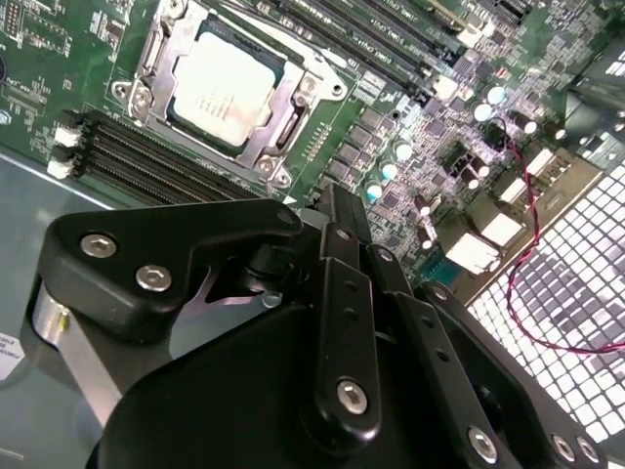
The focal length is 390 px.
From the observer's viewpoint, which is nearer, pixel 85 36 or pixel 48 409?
pixel 48 409

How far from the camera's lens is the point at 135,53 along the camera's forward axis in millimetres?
188

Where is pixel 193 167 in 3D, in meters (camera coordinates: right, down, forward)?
(-0.065, -0.035, 0.215)

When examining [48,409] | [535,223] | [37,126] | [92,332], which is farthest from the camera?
[37,126]

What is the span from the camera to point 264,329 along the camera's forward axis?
8.0 centimetres

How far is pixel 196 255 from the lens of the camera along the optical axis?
8.8 cm

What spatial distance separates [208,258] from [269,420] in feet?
0.143

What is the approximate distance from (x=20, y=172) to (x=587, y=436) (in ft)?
0.873

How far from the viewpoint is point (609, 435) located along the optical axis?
0.122 m

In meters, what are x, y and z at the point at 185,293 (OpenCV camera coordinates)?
(-0.024, 0.012, 0.075)

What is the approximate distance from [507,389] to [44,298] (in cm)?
10.6

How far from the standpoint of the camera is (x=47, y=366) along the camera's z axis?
8.2cm

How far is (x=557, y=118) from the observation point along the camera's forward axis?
0.193 m

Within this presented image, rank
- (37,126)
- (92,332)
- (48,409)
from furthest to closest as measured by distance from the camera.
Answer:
(37,126)
(48,409)
(92,332)

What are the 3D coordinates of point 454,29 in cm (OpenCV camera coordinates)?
(6.4, -9.0, 17.1)

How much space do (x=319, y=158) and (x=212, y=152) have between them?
0.058 m

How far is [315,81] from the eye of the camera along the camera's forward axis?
0.186 metres

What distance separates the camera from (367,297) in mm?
94

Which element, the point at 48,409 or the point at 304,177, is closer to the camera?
the point at 48,409

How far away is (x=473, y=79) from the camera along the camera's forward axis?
7.28 inches

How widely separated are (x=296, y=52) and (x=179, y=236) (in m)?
0.130

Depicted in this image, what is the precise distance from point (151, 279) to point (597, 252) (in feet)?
0.547

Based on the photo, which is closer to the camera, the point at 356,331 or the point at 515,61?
the point at 356,331
